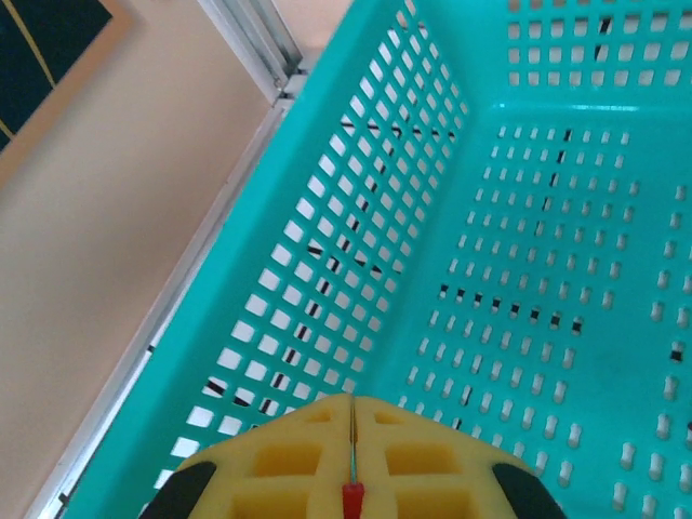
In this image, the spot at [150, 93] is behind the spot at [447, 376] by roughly 0.132 m.
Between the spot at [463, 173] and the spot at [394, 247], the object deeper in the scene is the spot at [463, 173].
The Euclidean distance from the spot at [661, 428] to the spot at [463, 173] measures 0.152 m.
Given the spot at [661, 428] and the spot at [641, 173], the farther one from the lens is the spot at [641, 173].
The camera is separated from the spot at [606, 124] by 0.225 m.
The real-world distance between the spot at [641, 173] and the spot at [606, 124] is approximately 0.035 m.
